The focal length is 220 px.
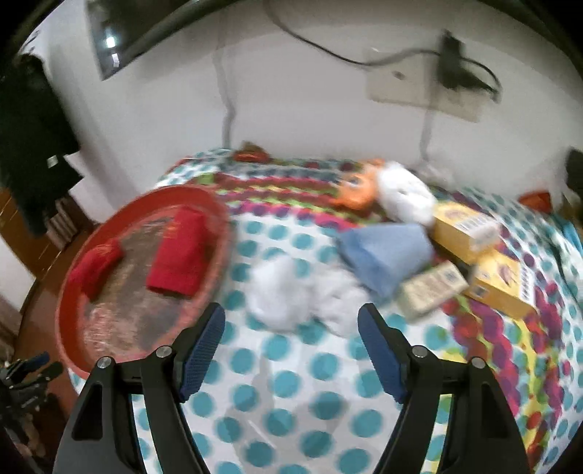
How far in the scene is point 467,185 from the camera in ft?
0.904

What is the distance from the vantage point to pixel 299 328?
18.7 cm

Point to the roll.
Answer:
[95,268]

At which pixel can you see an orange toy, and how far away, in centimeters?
[357, 190], 24.0 centimeters

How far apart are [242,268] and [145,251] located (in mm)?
174

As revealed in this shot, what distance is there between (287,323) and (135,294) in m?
0.211

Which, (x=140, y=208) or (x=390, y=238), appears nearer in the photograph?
(x=390, y=238)

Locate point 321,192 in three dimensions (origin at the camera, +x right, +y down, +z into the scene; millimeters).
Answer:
(42, -76, 305)

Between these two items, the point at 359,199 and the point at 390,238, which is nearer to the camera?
the point at 390,238

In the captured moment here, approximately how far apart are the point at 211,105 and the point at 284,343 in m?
0.428

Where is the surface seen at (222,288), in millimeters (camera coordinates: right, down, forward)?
(-72, 43, 227)

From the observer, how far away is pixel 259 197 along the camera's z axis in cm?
32.1

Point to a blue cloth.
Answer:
(386, 255)

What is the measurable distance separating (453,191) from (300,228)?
0.795 ft

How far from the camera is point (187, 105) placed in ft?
1.213

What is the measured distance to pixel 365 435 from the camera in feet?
0.383

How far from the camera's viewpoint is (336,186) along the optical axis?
311 millimetres

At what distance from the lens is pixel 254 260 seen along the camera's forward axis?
0.805 ft

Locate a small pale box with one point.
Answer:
(430, 291)

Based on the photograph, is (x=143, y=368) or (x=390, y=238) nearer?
(x=143, y=368)

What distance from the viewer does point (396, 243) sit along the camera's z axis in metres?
0.180
